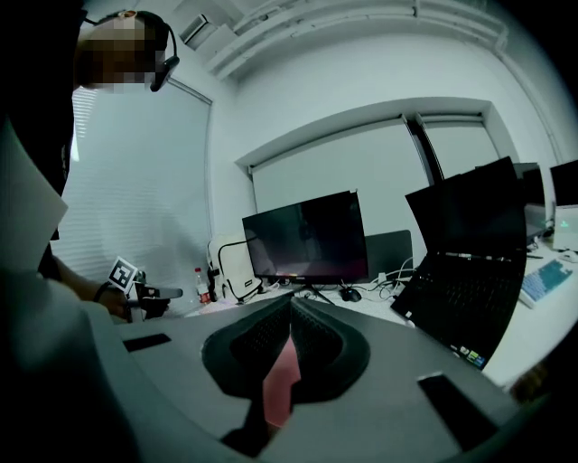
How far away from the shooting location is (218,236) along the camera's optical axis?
0.713 m

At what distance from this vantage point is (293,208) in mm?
620

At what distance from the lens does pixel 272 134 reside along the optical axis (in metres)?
0.887

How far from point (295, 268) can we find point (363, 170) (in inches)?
28.66

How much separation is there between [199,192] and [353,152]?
3.437 feet

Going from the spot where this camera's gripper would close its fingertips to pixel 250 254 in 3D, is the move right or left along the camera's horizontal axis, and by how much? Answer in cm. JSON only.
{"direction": "left", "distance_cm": 23.2}

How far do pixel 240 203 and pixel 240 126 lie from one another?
2.465 ft

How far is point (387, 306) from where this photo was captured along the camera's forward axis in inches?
16.14

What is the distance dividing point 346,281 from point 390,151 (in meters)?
0.846

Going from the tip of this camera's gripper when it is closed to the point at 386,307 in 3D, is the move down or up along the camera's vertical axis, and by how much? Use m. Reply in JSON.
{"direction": "down", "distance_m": 0.229}

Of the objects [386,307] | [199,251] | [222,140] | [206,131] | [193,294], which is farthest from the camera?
[222,140]

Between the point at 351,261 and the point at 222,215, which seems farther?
the point at 222,215

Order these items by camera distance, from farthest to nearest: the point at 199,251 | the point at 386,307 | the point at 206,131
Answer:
the point at 206,131, the point at 199,251, the point at 386,307

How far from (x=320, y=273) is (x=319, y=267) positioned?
3.1 cm

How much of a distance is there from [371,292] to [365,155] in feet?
2.645

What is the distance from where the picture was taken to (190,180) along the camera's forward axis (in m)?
0.717

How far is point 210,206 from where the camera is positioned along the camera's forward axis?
0.825 metres

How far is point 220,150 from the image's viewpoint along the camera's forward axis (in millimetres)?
930

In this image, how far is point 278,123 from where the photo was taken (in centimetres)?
86.2

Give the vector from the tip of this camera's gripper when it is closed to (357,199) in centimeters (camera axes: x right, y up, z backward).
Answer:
(26.2, 17.6, -38.7)

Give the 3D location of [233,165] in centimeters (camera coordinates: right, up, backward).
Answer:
(-49.2, 56.1, -104.6)

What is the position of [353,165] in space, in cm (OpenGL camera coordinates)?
(40.7, 43.1, -79.8)

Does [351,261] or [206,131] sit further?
[206,131]

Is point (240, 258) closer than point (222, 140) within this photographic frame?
Yes

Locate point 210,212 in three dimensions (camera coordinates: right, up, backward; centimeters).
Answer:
(-53.1, 11.9, -82.4)

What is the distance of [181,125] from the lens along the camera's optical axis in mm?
644

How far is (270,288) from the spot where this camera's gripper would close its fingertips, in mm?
750
